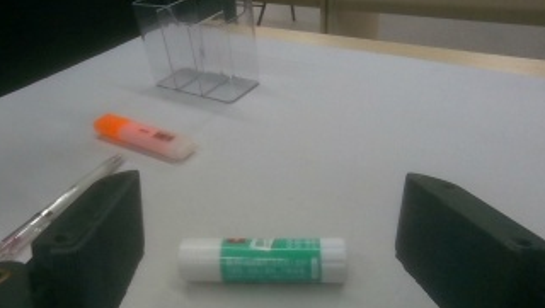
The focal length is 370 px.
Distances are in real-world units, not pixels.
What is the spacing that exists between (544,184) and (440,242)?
24.5 centimetres

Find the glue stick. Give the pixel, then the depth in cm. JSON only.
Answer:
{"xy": [263, 261], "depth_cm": 20.6}

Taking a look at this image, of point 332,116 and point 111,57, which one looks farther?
point 111,57

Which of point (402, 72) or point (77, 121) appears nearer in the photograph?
point (77, 121)

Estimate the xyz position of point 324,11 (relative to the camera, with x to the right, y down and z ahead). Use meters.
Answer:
(0.240, -0.674, 1.800)

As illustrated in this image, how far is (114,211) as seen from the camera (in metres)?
0.076

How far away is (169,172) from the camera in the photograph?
31.4 centimetres

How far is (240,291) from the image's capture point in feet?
0.705

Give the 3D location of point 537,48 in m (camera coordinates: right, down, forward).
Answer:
(0.987, -0.394, 1.501)

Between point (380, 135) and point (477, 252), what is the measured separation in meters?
0.272

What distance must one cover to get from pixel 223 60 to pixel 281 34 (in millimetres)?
282

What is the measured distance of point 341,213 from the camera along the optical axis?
0.264m

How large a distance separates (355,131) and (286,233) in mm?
138

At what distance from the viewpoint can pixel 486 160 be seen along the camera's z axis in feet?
0.991

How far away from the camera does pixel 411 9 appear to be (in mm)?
1648

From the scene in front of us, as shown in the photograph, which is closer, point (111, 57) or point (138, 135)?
point (138, 135)

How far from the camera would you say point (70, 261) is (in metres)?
0.060

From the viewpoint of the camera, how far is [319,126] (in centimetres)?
35.8
